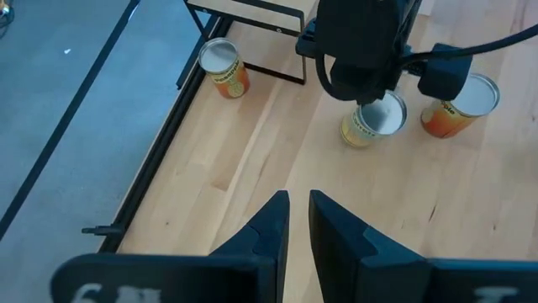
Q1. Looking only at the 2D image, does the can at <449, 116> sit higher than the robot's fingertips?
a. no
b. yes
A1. b. yes

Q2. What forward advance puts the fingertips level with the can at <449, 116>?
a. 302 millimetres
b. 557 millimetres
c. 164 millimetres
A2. a. 302 millimetres

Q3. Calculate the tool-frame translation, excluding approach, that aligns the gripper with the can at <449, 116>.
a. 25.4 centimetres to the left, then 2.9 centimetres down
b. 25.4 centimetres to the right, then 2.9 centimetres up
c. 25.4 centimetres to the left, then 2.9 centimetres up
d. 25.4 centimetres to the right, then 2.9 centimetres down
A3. d. 25.4 centimetres to the right, then 2.9 centimetres down

